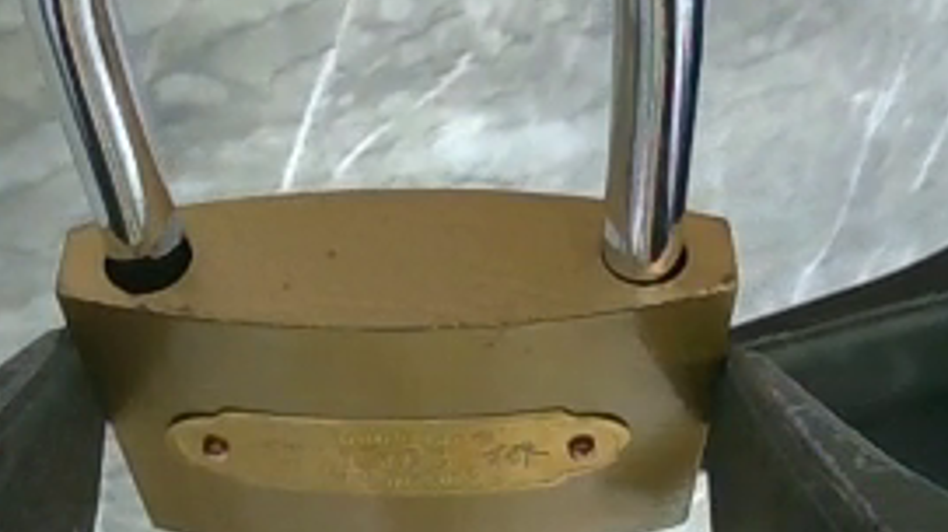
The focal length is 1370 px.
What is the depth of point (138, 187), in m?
0.126
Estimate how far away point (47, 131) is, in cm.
25.3
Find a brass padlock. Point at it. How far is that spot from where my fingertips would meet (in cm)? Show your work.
Where the fingertips would meet: at (420, 375), depth ≈ 14.9 cm
Brass padlock: at (414, 379), depth ≈ 13.3 cm
Forward = object depth - fingertip depth = 13.3 - 14.9 = -1.6 cm
Right of the fingertips ≈ 0.0 cm
Down from the fingertips ≈ -0.1 cm
Distance = √(forward² + right² + down²) = √((-1.6)² + 0.0² + (-0.1)²) = 1.6 cm
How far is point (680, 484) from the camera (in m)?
0.148
